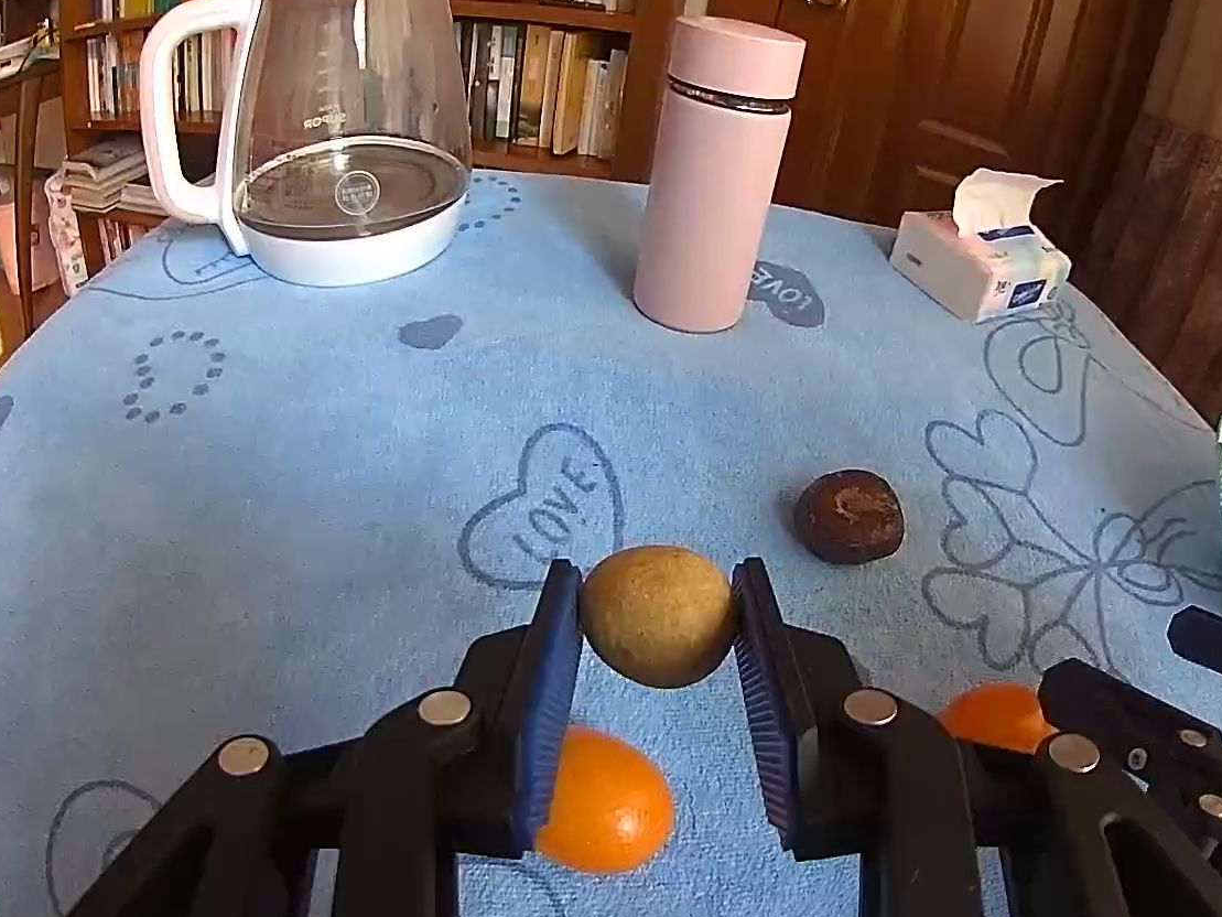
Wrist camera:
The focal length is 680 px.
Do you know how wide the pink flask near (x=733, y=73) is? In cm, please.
It measures about 6.1 cm.
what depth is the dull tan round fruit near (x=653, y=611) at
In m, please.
Somewhere near 0.107 m.
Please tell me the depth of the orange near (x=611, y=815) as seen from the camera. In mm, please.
The orange near (x=611, y=815) sits about 135 mm away.
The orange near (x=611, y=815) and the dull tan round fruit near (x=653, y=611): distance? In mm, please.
My estimate is 67 mm.
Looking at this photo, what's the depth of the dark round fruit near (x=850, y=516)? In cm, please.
Around 24.3 cm.
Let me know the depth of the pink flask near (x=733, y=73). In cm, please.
The camera is 28.0 cm from the pink flask near (x=733, y=73).
